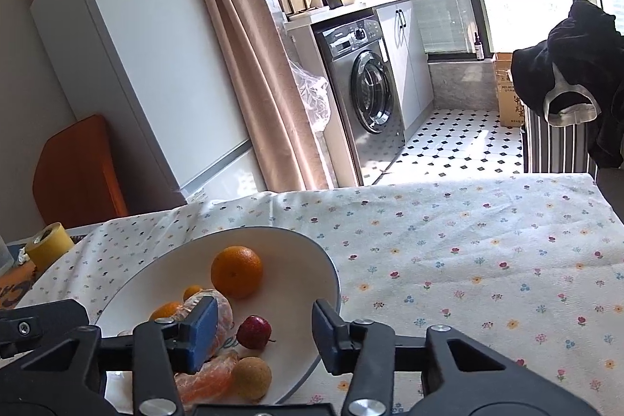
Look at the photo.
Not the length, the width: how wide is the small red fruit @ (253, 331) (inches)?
0.9 inches
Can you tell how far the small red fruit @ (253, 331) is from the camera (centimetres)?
24.1 centimetres
